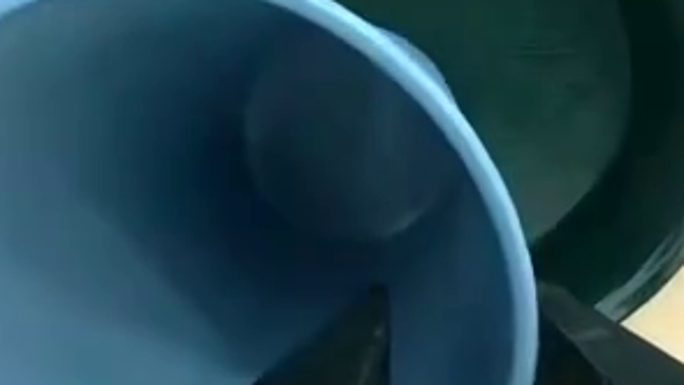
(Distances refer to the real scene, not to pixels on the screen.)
### Tell me the distance between the point at 659,274 and the point at 390,105.
7.8 cm.

### Please report the distance between the lens and the point at 671,35.
16.7 cm.

### What's the range from the camera to the point at 659,274?
17.9 cm.

### At what distance from the camera does the point at 154,356 appear?
13.7 cm.

### what is distance of the point at 321,140 to the camera
18.3 cm.

### From the camera, how far is the point at 592,205?
18.4 cm.

### What is the distance between the camera and the point at 652,309?
19.0 cm.

### Can you estimate how far the point at 321,140 is from the point at 652,309?
9.7 cm.

